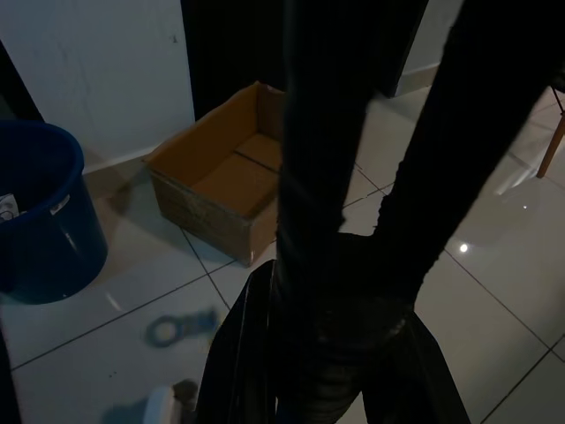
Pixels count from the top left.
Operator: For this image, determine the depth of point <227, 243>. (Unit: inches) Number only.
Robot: 33.6
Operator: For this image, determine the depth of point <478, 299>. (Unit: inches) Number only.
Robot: 34.9
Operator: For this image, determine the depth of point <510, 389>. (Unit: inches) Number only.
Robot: 30.3
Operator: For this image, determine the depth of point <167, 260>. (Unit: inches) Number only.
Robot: 34.3
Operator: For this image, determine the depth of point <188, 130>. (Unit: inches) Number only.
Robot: 35.1
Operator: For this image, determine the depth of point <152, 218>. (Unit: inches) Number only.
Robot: 37.0
